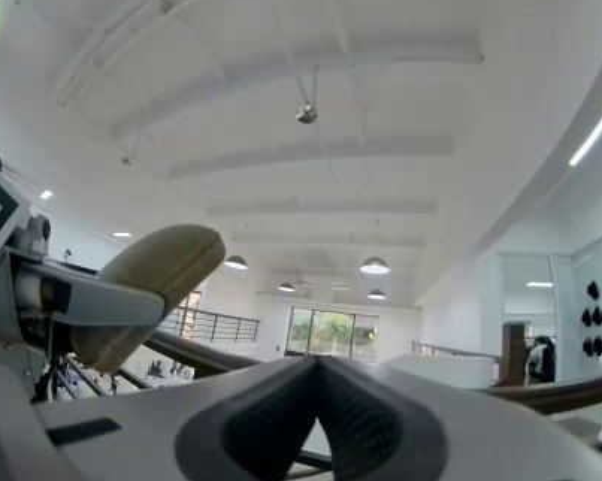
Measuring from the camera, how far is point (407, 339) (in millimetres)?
5800

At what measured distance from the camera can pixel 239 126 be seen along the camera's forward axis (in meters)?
3.388

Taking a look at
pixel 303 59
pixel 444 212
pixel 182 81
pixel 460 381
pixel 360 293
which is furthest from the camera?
pixel 360 293

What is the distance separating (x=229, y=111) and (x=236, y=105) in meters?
0.188

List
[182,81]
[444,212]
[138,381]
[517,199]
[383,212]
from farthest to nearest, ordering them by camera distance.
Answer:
[383,212]
[444,212]
[182,81]
[517,199]
[138,381]

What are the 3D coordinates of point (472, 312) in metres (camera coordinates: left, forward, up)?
(-2.422, 2.575, -1.030)

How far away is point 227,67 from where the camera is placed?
7.861 feet

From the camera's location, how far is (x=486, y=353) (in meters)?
2.110

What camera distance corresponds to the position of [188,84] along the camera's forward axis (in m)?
2.650

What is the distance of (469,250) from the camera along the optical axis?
231.0 cm

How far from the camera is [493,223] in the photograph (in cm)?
169.7

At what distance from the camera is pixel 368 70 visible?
6.674 feet

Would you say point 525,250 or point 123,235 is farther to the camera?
point 123,235

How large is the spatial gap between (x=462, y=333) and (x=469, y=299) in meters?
0.593

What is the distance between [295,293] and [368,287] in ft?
7.935

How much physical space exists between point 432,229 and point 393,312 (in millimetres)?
2926

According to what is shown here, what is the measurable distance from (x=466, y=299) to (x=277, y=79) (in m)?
3.986

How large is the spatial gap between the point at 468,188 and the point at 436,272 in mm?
2099

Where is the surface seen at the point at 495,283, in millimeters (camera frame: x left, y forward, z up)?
(-2628, 2392, -573)

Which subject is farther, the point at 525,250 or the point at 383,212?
the point at 383,212

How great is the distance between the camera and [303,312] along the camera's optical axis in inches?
274.66

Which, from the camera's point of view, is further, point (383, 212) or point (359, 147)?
point (383, 212)

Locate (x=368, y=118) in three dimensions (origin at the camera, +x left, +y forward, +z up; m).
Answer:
(-0.904, 2.816, 1.699)
